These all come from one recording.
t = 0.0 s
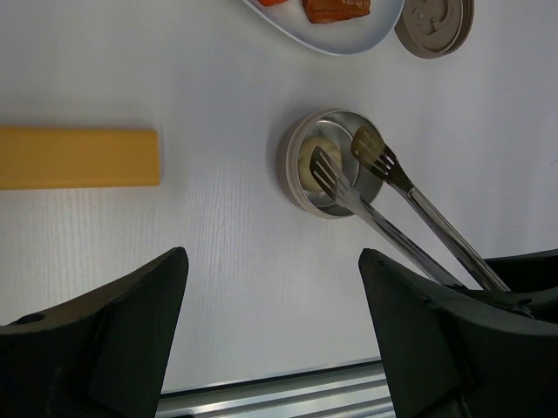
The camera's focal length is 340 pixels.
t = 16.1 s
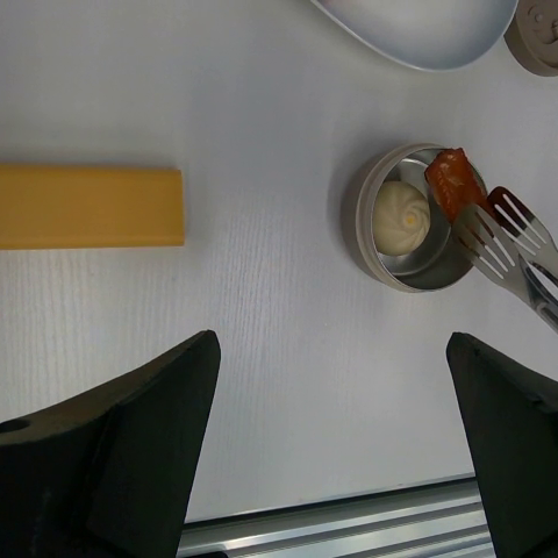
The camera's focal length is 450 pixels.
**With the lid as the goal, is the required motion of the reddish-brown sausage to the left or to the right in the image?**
Right

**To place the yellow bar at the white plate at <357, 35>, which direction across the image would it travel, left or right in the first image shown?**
Right

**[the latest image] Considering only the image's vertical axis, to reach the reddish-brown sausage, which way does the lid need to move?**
Down

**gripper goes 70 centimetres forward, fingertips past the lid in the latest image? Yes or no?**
Yes

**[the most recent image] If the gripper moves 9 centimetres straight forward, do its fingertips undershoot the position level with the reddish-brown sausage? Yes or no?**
Yes

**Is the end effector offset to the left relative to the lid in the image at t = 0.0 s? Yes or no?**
Yes

